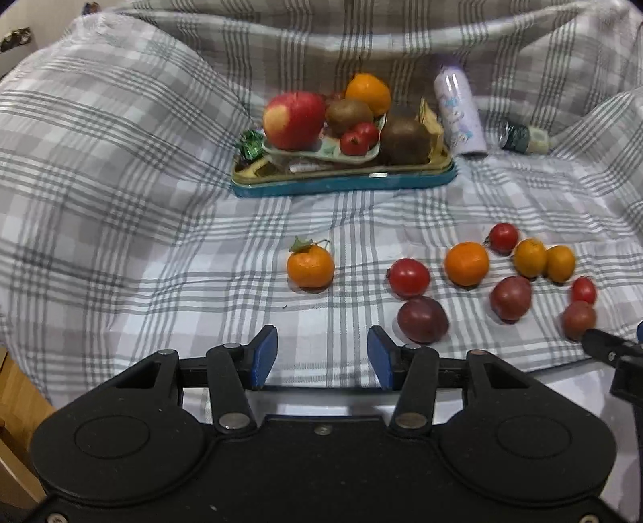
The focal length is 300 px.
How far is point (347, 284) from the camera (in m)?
0.275
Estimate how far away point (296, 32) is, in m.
0.384
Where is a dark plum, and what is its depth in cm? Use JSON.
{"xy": [423, 319], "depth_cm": 21.6}
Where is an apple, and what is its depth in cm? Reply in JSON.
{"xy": [293, 120], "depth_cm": 31.0}
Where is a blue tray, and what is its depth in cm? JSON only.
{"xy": [346, 183], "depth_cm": 36.5}
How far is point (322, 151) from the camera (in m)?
0.364
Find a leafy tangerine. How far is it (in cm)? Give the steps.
Pixel: (310, 266)
Endpoints: (305, 290), (316, 242)
Span in pixels = sqrt((316 - 305)**2 + (290 - 242)**2) = 49 px
Real span ~ 4.3 cm
Depth = focal length * real span / span in pixels = 300 * 4.3 / 49 = 26.3 cm
